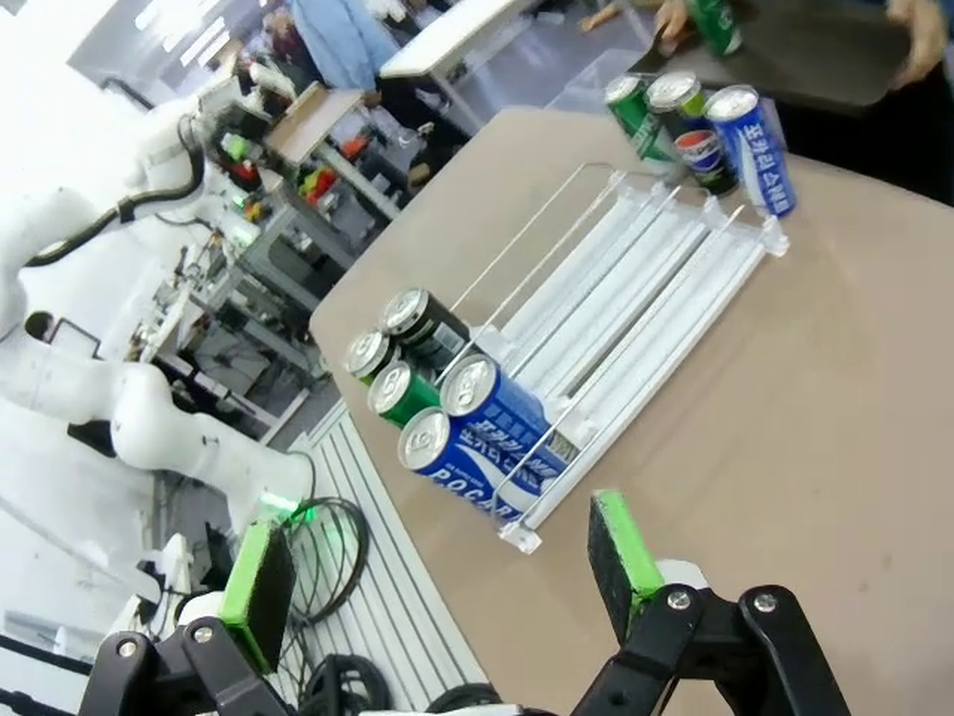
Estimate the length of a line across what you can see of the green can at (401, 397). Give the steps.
Physical size ≈ 4.6 cm
Opposite edges: (384, 417), (420, 376)
Size in pixels = √((420 - 384)² + (417 - 376)²) = 55 px
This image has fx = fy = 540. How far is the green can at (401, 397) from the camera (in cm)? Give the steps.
Depth = focal length · physical size / size in pixels = 540 · 4.6 / 55 = 45.2 cm
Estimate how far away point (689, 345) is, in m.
0.460
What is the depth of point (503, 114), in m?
0.986
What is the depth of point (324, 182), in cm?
333.2
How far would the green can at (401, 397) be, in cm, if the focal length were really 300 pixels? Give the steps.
Depth = focal length · physical size / size in pixels = 300 · 4.6 / 55 = 25.1 cm
